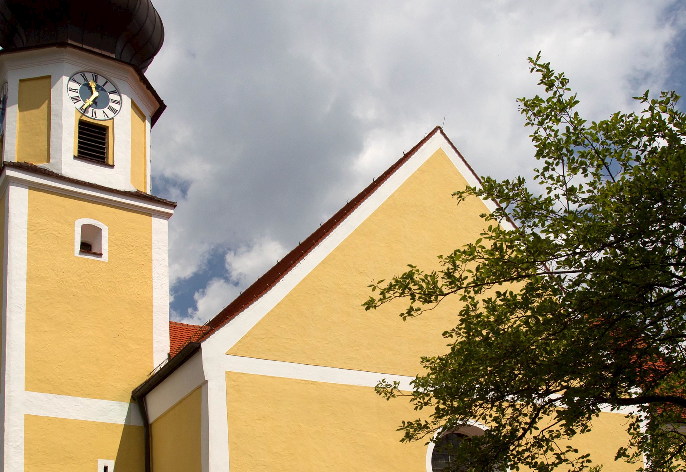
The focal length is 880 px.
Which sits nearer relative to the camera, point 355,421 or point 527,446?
point 527,446

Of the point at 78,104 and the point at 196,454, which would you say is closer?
the point at 196,454

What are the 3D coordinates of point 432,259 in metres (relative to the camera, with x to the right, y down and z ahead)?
(1.76, 0.47, 17.17)

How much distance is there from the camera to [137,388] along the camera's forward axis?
1639 cm

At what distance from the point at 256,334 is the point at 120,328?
366cm

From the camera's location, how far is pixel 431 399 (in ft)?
28.6

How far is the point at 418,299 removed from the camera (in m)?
8.61

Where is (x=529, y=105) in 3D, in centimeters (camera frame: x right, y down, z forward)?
(162, -113, 764)

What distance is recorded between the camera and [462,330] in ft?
26.8

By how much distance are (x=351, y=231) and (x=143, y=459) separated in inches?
226

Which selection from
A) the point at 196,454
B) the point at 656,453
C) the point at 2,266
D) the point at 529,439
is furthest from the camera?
the point at 2,266

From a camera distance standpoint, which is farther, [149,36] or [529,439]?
[149,36]

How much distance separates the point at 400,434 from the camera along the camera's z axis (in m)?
15.4

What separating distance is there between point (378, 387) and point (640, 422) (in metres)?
2.81

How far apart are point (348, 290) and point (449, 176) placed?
12.5 ft

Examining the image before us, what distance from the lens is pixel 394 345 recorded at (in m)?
16.0

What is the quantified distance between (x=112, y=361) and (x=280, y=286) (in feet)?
12.7

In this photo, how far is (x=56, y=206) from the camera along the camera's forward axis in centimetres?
1720

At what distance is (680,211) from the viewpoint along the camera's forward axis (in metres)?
6.50

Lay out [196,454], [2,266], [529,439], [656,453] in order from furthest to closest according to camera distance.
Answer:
[2,266]
[196,454]
[529,439]
[656,453]

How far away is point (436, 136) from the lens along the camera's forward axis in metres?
18.4

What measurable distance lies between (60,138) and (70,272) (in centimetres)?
294

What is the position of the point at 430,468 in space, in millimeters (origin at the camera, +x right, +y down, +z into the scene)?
(1570, 4145, 15337)
